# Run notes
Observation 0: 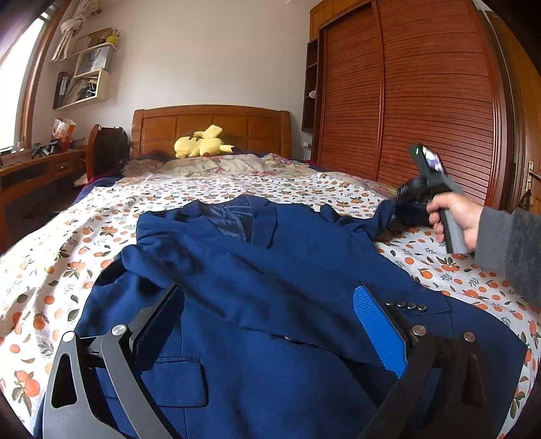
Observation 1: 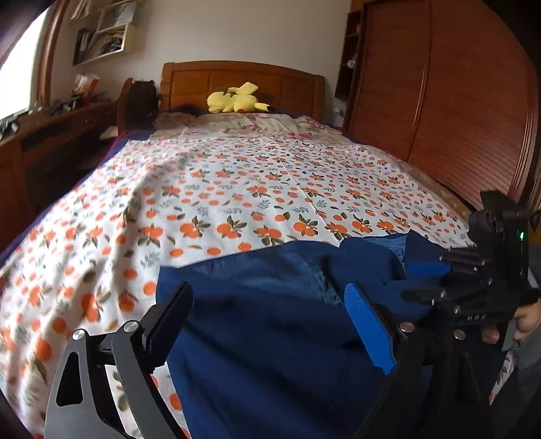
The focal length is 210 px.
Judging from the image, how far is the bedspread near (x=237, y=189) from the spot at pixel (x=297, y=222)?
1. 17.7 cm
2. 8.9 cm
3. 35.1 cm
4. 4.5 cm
1
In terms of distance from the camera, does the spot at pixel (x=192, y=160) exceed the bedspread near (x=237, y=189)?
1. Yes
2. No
1
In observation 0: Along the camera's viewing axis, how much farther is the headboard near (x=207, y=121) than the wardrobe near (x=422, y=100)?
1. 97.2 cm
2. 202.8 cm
1
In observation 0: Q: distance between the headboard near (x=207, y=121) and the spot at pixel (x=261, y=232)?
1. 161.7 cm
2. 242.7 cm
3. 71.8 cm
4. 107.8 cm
1
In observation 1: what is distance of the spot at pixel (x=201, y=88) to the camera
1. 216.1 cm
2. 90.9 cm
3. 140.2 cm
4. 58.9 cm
3
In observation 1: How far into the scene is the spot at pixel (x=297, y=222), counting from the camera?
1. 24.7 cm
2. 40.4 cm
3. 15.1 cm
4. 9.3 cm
2
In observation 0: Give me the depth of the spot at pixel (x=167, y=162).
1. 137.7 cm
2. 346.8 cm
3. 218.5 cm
1
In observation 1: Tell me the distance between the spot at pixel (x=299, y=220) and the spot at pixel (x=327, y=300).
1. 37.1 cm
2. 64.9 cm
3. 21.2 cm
3
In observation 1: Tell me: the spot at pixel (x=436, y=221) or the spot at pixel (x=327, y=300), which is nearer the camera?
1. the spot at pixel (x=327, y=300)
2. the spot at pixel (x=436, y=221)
1
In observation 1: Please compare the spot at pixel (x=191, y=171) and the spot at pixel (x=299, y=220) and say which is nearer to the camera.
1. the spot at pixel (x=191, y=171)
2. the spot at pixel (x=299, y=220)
2
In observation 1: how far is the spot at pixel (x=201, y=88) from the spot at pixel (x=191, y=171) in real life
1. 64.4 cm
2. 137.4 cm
2
